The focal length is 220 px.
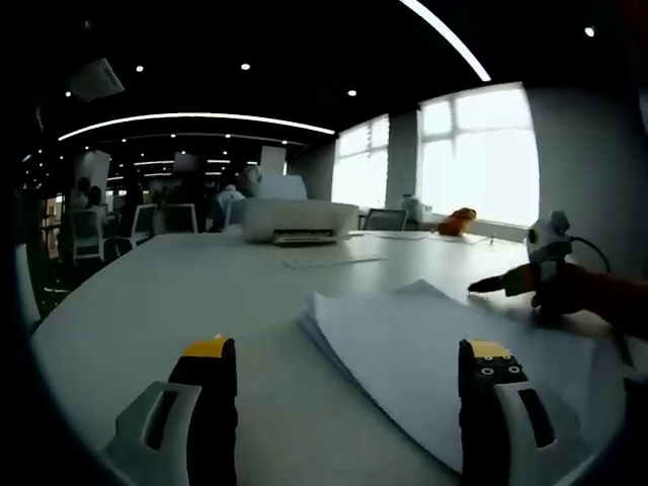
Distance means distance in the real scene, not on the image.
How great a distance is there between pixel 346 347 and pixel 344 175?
177.24 inches

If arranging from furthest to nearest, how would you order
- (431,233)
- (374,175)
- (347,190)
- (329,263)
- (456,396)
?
(347,190) → (374,175) → (431,233) → (329,263) → (456,396)

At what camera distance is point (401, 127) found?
298.5 cm

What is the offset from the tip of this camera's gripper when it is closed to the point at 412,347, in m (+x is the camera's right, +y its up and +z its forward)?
(0.067, -0.047, 0.052)

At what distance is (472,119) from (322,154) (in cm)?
392.3

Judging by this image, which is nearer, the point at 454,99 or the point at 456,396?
the point at 456,396

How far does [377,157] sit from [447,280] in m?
3.572

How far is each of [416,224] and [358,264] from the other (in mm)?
2041

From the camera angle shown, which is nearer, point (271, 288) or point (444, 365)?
point (444, 365)

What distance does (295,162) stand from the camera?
6275 millimetres

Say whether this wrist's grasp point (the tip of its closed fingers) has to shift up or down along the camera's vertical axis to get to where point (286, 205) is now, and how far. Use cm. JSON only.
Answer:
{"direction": "up", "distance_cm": 17.8}

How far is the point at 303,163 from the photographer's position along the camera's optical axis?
609.3cm

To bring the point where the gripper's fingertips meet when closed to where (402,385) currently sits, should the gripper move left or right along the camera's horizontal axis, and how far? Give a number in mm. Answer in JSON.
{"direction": "right", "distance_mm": 46}

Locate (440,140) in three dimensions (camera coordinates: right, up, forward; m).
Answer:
(1.333, 1.411, 2.463)

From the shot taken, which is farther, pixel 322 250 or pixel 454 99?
pixel 454 99

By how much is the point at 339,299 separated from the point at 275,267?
0.202 m

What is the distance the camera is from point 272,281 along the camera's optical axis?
33.1cm

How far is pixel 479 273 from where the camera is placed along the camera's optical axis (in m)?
0.445

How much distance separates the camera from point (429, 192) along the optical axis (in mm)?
2724

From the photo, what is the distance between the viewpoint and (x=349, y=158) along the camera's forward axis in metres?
4.242

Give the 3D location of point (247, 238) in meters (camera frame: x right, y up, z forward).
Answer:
(-0.331, 0.017, 0.685)

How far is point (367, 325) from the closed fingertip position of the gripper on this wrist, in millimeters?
105

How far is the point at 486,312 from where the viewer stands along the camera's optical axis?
24.1cm

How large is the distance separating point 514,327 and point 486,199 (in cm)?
239.2

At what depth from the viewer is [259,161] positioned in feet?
17.186

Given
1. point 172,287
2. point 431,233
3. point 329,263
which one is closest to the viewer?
point 172,287

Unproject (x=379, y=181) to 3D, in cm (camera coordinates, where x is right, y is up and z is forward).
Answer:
(61.4, 106.0, 354.6)
